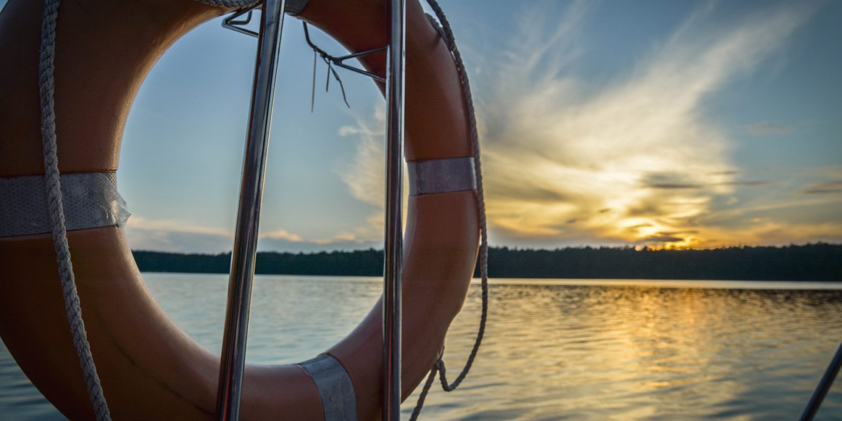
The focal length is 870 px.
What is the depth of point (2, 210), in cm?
95.8
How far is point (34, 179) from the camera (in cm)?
95.7
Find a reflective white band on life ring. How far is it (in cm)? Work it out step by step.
Pixel: (441, 176)
Edges: (409, 179), (475, 172)
Apparent size = sqrt((475 - 409)^2 + (179 - 172)^2) = 66 px
Real size ≈ 10.0 cm
Depth = focal length * real size / apparent size = 870 * 10.0 / 66 = 131.8 cm
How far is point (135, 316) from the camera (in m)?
1.018
